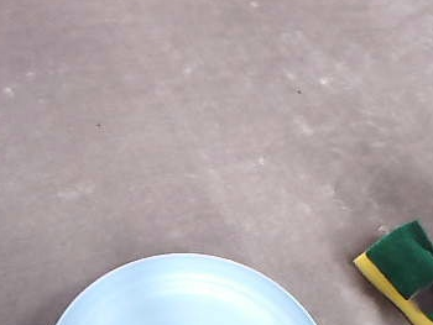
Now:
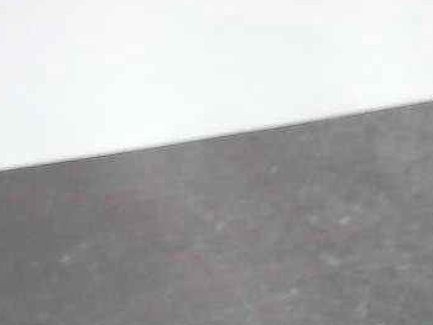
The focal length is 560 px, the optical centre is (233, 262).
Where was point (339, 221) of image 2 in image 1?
[318, 81]
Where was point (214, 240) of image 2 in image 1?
[181, 87]
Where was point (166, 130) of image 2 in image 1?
out of view
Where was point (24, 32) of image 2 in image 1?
out of view
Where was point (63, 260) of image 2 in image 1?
[6, 91]
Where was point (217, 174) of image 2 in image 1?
[189, 2]
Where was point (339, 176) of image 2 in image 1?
[325, 23]
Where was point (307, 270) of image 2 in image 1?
[278, 136]
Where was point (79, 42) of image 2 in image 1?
out of view
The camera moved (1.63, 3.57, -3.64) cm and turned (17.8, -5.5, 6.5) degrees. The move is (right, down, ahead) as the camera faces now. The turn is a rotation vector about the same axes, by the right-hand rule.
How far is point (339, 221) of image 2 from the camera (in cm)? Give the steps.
Same point in image 1: (318, 81)
Lens distortion: small
Corrected for the turn = (318, 81) rotated by (-17.8, 5.5, -6.5) degrees = (358, 248)
Shift in y = 248 - 221 = 27 px
Pixels from centre = 248 - 262 = -14 px
Depth = (focal length * move down - pixels from centre * move ahead) / shift = (560 * 3.57 - (-14) * (-3.64)) / 27 = (1999.2 - 50.96) / 27 = 1948.24 / 27 = 72.2 cm
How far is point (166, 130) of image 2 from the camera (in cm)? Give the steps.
Same point in image 1: out of view, so can't triangulate
Depth ~ 84.6 cm
